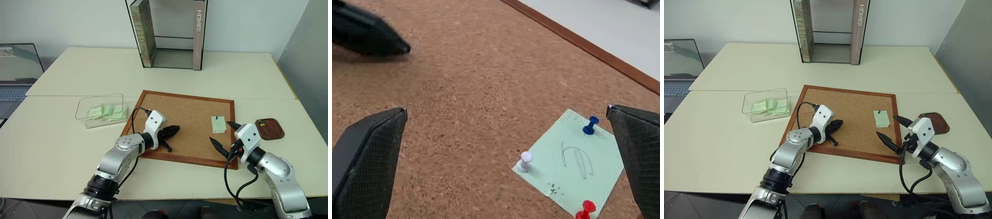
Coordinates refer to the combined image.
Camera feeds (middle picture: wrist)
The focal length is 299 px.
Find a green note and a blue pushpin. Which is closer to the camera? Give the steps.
Green note: pixel (570, 164), depth ≈ 17.4 cm
Blue pushpin: pixel (591, 126), depth ≈ 19.5 cm
Depths: 17.4 < 19.5
Closer: green note
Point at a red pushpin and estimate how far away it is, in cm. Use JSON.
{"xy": [585, 211], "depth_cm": 14.6}
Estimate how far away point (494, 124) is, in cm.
19.2
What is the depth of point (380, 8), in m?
0.290
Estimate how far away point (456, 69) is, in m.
0.231
